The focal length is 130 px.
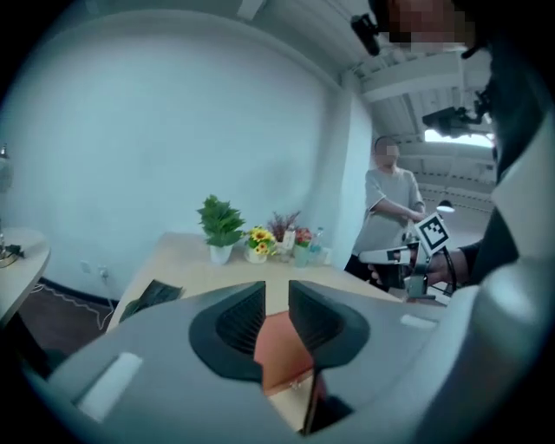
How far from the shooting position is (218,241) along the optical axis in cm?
50.8

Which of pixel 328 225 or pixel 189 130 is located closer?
pixel 189 130

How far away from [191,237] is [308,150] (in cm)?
120.4

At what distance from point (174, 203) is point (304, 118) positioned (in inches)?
50.48

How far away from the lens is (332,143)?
3.900 feet

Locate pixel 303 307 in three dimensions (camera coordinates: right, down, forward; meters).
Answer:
(0.020, 0.065, 0.088)

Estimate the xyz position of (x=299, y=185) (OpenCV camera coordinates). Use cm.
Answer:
(20.3, -33.4, 116.6)

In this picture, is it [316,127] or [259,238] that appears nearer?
[259,238]

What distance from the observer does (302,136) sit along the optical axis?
105.5cm

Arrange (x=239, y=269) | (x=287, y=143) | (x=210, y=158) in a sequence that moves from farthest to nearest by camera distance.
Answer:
(x=287, y=143)
(x=210, y=158)
(x=239, y=269)

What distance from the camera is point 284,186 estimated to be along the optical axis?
1.102 m

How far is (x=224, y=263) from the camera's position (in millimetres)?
567

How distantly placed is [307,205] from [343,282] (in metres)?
0.808

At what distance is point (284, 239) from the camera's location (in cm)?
70.5

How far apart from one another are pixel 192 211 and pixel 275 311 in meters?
0.797

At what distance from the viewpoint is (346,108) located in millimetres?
1028

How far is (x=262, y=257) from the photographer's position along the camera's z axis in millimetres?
653

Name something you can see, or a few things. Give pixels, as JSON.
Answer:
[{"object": "person", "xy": [390, 217]}, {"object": "box", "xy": [283, 351]}]
